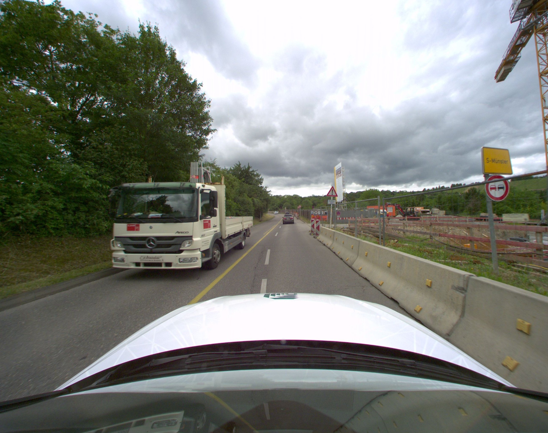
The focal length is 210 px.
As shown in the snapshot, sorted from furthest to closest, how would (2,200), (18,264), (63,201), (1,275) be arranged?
(63,201), (2,200), (18,264), (1,275)

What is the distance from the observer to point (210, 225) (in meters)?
5.74

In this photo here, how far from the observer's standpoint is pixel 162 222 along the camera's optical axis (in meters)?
5.47

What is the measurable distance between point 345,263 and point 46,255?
879 cm

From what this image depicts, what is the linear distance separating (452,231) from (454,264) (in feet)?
70.0

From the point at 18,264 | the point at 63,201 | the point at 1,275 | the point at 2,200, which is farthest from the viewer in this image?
the point at 63,201

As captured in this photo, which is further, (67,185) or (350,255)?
(67,185)

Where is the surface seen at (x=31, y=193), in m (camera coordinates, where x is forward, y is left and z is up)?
(6.32, 7.59, 0.66)

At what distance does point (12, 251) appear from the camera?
541 centimetres

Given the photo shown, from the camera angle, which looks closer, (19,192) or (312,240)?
(19,192)

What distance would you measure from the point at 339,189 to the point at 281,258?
84.8ft

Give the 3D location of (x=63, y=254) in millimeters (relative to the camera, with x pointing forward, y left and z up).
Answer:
(6244, 6536, -1176)

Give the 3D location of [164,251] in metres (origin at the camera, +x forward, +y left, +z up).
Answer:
(5.42, 3.00, -0.95)

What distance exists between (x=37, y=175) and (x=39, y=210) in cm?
121

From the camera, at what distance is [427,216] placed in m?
23.0

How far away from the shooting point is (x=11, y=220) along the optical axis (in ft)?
18.2

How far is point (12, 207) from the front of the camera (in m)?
5.63

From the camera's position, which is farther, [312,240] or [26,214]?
[312,240]

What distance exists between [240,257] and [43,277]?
5.09 m

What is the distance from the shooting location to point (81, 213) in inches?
292

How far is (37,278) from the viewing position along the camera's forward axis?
5072 mm

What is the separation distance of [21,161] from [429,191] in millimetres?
10450

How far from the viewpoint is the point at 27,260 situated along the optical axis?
544 cm
